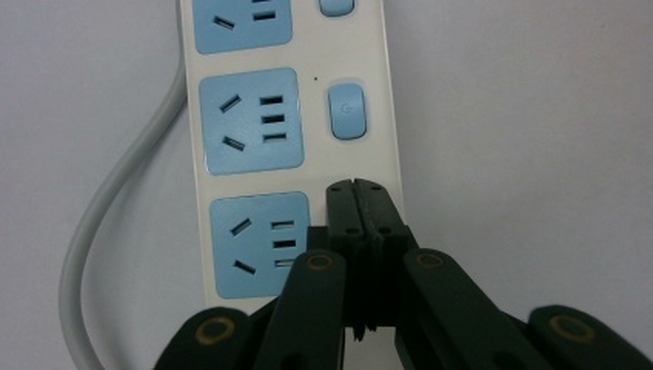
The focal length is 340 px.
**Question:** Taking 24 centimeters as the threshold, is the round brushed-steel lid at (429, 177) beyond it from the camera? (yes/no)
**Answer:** I don't see any round brushed-steel lid in this image.

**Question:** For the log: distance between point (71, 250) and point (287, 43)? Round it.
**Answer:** 12 centimeters

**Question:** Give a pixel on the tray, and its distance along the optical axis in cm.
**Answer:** This photo doesn't show any tray.

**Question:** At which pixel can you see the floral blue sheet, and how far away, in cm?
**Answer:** I can't see the floral blue sheet here.

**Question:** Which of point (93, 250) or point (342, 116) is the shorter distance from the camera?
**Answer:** point (342, 116)

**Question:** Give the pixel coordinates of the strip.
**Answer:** (288, 139)

